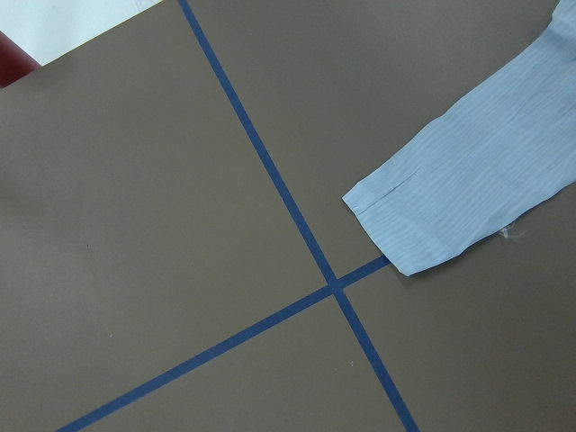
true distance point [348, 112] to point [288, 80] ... 0.08 m
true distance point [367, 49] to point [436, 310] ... 0.28 m
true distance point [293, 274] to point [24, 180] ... 0.33 m
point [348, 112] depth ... 0.44 m
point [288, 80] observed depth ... 0.46 m
